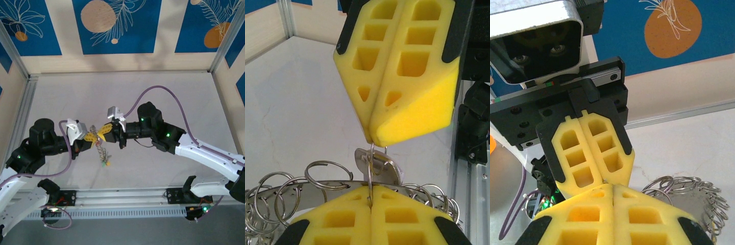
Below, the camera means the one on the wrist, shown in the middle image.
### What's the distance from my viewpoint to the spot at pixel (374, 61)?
8.4 centimeters

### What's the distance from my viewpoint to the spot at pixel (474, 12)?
10.0 centimeters

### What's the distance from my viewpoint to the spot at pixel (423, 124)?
7.8 centimeters

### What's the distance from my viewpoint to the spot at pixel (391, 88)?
7.3 centimeters

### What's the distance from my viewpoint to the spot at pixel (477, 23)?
10.3 centimeters

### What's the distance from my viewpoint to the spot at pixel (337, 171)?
42.3 centimeters

